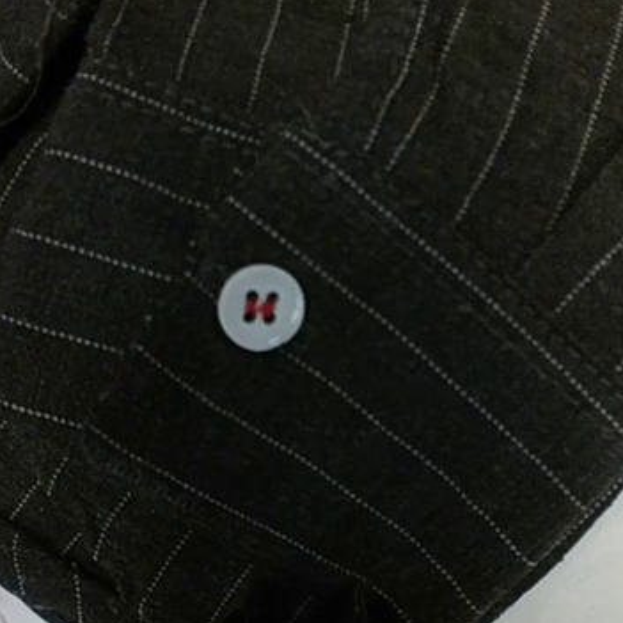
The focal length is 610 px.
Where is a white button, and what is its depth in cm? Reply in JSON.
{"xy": [263, 297], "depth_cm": 8.0}
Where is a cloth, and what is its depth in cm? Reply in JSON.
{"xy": [535, 148], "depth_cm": 7.5}
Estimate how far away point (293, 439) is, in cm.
8.1
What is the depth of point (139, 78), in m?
0.080
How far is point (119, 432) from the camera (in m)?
0.083
